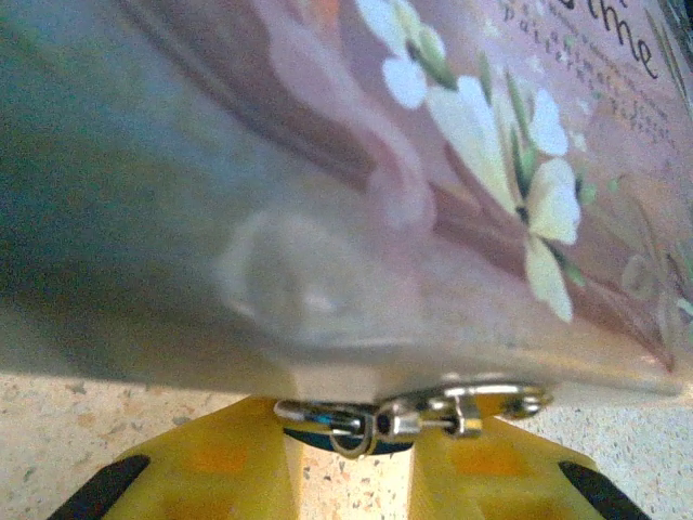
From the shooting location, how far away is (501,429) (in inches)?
2.82

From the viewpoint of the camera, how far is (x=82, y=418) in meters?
0.086

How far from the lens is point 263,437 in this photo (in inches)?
2.74

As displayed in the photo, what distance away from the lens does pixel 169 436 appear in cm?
6.9

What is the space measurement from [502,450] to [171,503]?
0.166ft

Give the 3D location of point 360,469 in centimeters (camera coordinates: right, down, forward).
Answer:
(0.4, 6.1, 12.2)

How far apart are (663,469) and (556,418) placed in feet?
0.371

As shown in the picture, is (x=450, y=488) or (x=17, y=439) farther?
(x=17, y=439)

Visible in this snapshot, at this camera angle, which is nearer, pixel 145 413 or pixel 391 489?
pixel 145 413

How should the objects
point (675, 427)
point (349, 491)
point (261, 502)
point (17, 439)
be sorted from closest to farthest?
point (261, 502) → point (17, 439) → point (349, 491) → point (675, 427)

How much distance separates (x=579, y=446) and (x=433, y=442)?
0.169 m

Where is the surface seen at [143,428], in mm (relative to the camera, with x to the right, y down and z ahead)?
(-45, 37, 92)

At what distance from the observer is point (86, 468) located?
84 millimetres

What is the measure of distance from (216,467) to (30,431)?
4.3 centimetres

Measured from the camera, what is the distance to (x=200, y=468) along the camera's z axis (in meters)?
0.065

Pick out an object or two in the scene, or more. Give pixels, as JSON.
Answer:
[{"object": "small silver clasp", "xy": [482, 403]}, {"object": "tiny silvery padlock", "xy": [362, 417]}]

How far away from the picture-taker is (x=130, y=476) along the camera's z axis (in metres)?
0.058

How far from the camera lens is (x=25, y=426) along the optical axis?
8.0cm
